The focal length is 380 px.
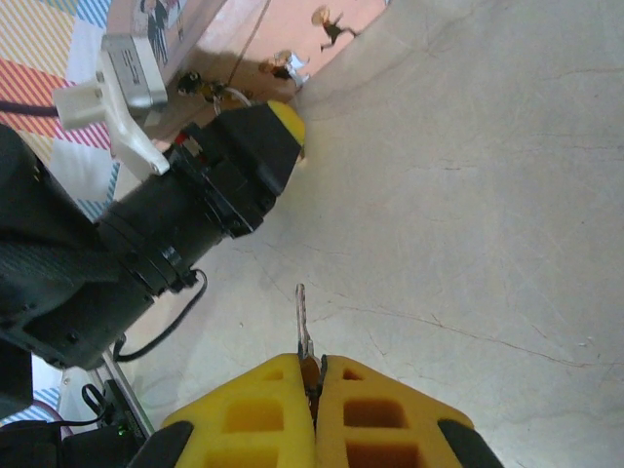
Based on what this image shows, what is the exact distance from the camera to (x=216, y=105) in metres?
0.27

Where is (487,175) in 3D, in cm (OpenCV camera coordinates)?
(8.7, -2.9, 18.3)

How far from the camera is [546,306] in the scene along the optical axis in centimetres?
16.1

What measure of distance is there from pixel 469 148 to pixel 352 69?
10.4cm

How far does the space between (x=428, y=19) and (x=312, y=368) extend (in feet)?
0.69

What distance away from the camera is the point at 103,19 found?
56.3cm

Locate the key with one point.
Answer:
(302, 317)

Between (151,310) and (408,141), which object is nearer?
(408,141)

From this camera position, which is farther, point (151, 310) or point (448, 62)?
point (151, 310)

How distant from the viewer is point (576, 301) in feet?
0.50

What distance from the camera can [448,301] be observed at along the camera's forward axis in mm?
192

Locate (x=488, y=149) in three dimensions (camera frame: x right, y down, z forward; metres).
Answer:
(0.088, -0.041, 0.184)

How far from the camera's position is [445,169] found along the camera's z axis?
199mm

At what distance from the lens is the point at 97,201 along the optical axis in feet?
2.07

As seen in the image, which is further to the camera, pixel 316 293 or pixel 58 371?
pixel 58 371

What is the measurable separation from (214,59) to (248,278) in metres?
0.16

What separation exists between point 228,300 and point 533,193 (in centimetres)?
24.5

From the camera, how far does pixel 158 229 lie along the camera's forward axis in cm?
19.9
